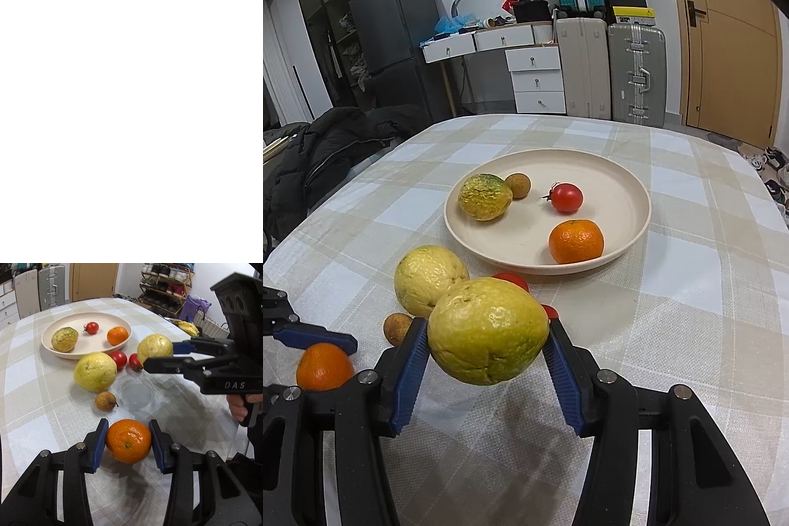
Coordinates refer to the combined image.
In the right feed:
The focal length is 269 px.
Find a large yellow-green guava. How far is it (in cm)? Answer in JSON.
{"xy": [487, 330], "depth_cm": 9.8}
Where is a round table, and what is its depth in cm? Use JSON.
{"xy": [714, 307], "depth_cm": 16.0}
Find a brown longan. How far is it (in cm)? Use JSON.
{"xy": [517, 186], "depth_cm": 28.5}
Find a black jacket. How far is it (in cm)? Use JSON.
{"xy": [333, 150], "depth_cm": 68.6}
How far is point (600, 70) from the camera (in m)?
1.34
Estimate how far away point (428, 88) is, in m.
1.94
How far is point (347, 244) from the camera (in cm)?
31.3
